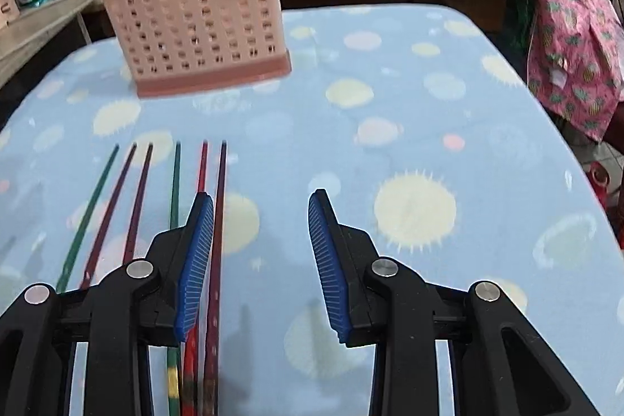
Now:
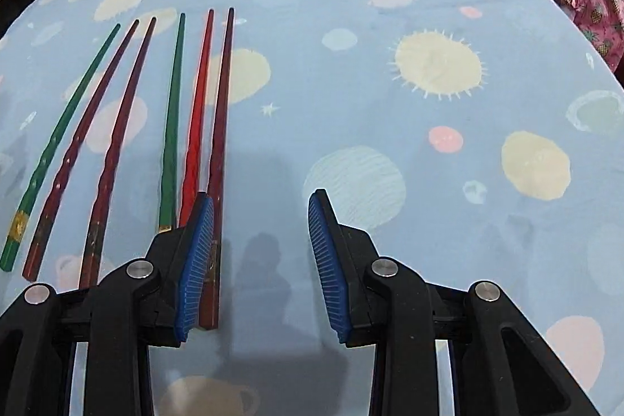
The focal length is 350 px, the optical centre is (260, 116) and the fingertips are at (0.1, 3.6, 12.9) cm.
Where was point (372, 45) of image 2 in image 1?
[355, 194]
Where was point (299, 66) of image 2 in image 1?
[285, 218]
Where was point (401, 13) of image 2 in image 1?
[386, 151]
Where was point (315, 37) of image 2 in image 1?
[303, 182]
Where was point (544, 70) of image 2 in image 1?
[519, 203]
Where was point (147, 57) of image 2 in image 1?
[147, 192]
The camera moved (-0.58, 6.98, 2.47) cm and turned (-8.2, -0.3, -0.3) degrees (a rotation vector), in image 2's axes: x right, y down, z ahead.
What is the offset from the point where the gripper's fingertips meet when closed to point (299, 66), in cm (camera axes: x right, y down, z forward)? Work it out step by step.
In image 1: (285, 218)
Lens distortion: small
With the camera's turn undone = (285, 218) rotated by (8.2, 0.3, 0.3) degrees = (286, 166)
Disparity in y = 166 − 66 = 100 px
Pixels from centre = 166 − 116 = 50 px
Depth = (focal length × move down − pixels from centre × move ahead) ÷ disparity = (350 × 6.98 − 50 × 2.47) ÷ 100 = (2443 − 123.5) ÷ 100 = 2319.5 ÷ 100 = 23.2 cm
Right of the camera = (x − centre x) × depth ÷ focal length = (299 − 260) × 23.2 ÷ 350 = 2.6 cm
Down from the camera = (y − centre y) × depth ÷ focal length = (66 − 116) × 23.2 ÷ 350 = -3.3 cm
From the fingertips = (right, down, depth) − fingertips = (2.6, -3.3, 23.2) − (0.1, 3.6, 12.9) = (2.5, -6.9, 10.3) cm
Between the fingers? no
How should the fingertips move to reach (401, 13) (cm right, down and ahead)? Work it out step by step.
In image 1: (386, 151)
Lens distortion: too large to triangulate
Estimated depth ≈ 25.0 cm
Right of the camera ≈ 11.0 cm
Down from the camera ≈ -8.0 cm
From the fingertips = (right, down, depth) − fingertips = (11.0, -8.0, 25.0) − (0.1, 3.6, 12.9) = (10.9, -11.6, 12.1) cm
Between the fingers? no
